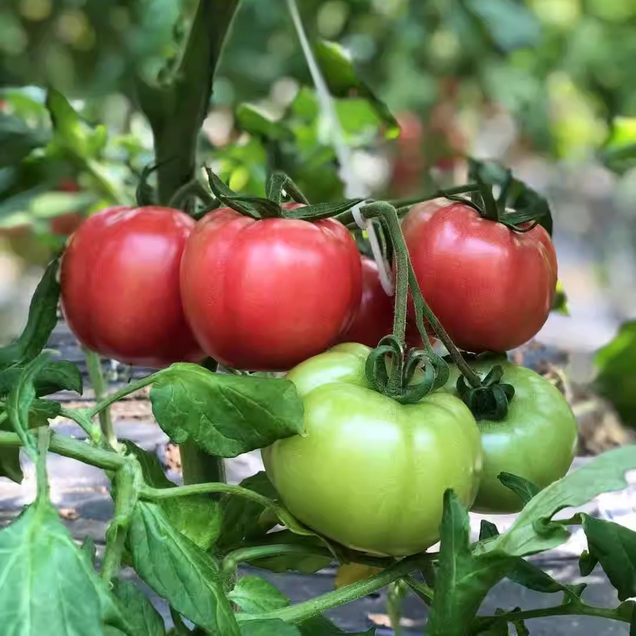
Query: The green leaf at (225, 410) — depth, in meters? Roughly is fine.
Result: 0.41
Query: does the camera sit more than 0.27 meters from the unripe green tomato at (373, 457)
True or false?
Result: true
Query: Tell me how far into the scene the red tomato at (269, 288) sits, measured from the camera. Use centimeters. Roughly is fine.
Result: 45
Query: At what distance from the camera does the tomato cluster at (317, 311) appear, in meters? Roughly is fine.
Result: 0.46
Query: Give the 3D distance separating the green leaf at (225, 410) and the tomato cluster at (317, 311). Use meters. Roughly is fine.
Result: 0.07
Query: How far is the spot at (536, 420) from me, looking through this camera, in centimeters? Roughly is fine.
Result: 48
